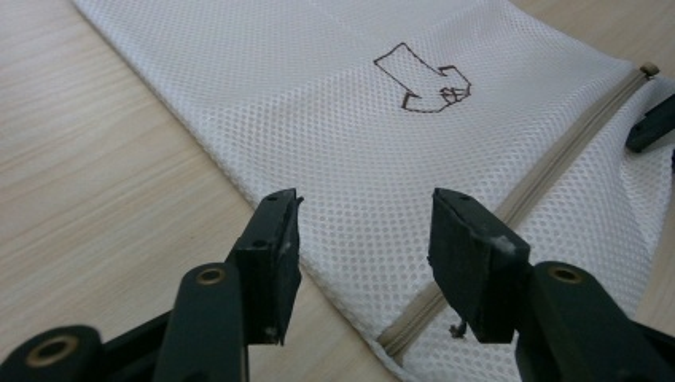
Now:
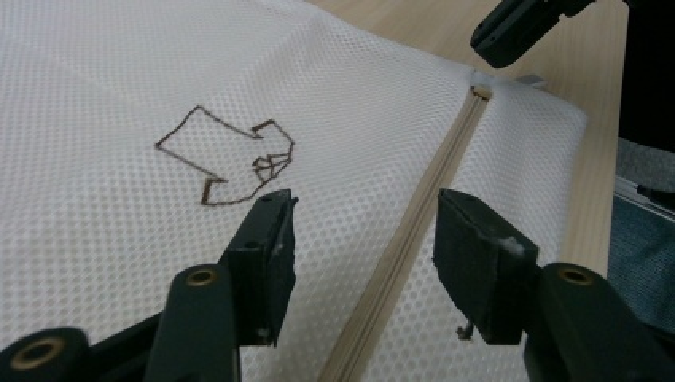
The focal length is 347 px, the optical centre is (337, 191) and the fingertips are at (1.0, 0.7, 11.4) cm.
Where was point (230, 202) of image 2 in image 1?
[422, 111]
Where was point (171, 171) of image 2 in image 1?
[383, 81]
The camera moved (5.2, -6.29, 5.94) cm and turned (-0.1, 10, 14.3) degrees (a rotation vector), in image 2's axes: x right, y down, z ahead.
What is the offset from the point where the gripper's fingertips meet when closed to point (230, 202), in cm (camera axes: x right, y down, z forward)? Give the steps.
Match in image 1: (422, 111)
Lens distortion: small
With the camera's turn undone = (422, 111) rotated by (0.1, -10, -14.3) degrees = (339, 101)
Parallax in x = 339 - 230 = 109 px
Pixels from centre = 339 - 337 = 2 px
Depth = (focal length × move right - pixels from centre × move ahead) / parallax = (347 × 5.2 - 2 × 5.94) / 109 = (1804.4 - 11.88) / 109 = 1792.52 / 109 = 16.4 cm
Right of the camera = (x - centre x) × depth / focal length = (230 - 337) × 16.4 / 347 = -5.1 cm
Down from the camera = (y - centre y) × depth / focal length = (202 - 191) × 16.4 / 347 = 0.5 cm
Offset = (right, down, depth) - fingertips = (-5.1, 0.5, 16.4) - (1.0, 0.7, 11.4) = (-6.1, -0.2, 5.0) cm
Between the fingers? no
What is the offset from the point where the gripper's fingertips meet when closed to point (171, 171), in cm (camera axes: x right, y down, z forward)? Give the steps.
Match in image 1: (383, 81)
Lens distortion: small
With the camera's turn undone = (383, 81) rotated by (0.1, -10, -14.3) degrees = (294, 80)
Parallax in x = 294 - 171 = 123 px
Pixels from centre = 294 - 337 = -43 px
Depth = (focal length × move right - pixels from centre × move ahead) / parallax = (347 × 5.2 - (-43) × 5.94) / 123 = (1804.4 - (-255.42)) / 123 = 2059.82 / 123 = 16.7 cm
Right of the camera = (x - centre x) × depth / focal length = (171 - 337) × 16.7 / 347 = -8.0 cm
Down from the camera = (y - centre y) × depth / focal length = (171 - 191) × 16.7 / 347 = -1.0 cm
Offset = (right, down, depth) - fingertips = (-8.0, -1.0, 16.7) - (1.0, 0.7, 11.4) = (-9.0, -1.7, 5.3) cm
Between the fingers? no
